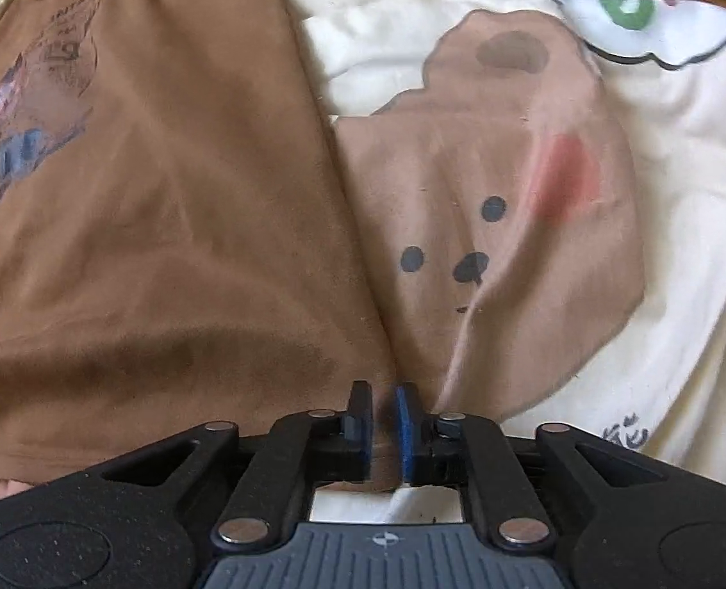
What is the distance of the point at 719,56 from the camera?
0.531ft

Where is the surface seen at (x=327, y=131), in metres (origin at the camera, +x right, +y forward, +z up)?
(-0.019, 0.233, 0.084)

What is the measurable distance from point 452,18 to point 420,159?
0.092m

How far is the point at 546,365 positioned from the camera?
0.179 metres

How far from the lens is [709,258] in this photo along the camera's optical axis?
0.159 metres

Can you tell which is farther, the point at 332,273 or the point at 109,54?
the point at 109,54

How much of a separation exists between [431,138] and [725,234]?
0.143 m

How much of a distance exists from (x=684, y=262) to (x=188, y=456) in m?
0.192

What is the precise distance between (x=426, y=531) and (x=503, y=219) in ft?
0.524

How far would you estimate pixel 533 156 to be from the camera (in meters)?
0.194

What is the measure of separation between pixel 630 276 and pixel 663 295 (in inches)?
0.67

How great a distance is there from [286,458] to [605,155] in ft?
0.581

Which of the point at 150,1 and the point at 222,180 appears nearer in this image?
the point at 222,180

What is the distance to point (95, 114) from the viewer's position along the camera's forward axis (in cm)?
29.1

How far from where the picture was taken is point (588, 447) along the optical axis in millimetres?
76

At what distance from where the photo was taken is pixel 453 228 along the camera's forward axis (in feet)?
0.659

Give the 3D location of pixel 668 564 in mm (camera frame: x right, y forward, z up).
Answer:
(38, 44, -35)

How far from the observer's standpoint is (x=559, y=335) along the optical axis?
0.179m

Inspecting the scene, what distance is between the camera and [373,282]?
8.20 inches

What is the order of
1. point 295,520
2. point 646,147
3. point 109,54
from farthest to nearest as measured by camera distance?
1. point 109,54
2. point 646,147
3. point 295,520

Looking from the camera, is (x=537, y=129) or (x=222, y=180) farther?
(x=222, y=180)

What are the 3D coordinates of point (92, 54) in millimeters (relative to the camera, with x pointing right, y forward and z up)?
(-236, 320, 202)

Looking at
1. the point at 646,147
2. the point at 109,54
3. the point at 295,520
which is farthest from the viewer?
the point at 109,54
